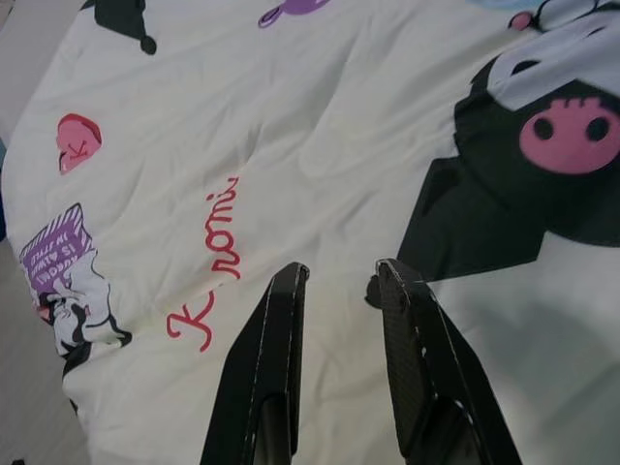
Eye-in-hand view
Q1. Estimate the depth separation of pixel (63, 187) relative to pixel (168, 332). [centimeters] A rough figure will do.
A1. Approx. 12 cm

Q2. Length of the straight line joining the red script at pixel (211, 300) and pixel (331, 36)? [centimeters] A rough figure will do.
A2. Approx. 21 cm

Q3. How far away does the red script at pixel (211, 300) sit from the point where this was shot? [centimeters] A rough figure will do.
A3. Approx. 26 cm

